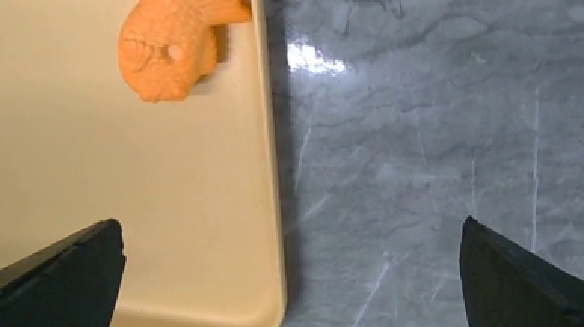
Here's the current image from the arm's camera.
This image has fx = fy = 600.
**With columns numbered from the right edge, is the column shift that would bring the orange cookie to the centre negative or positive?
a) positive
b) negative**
b) negative

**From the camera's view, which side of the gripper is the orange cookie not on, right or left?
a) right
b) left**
a) right

